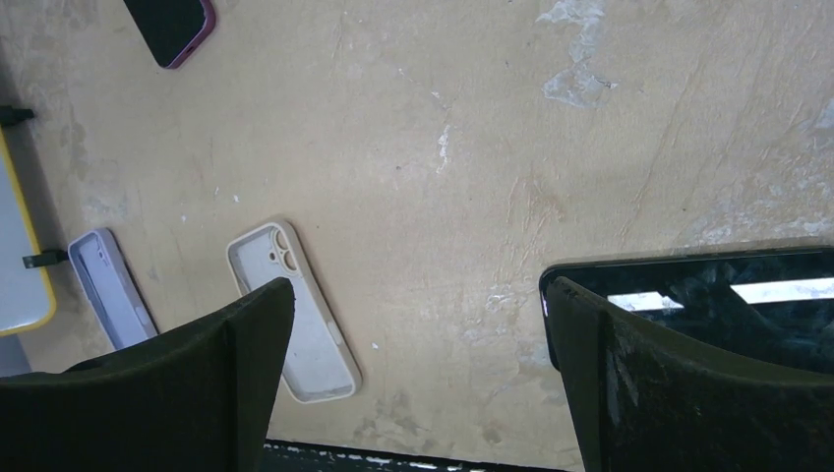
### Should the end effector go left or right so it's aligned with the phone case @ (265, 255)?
left

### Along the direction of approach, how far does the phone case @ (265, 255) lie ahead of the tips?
12.8cm

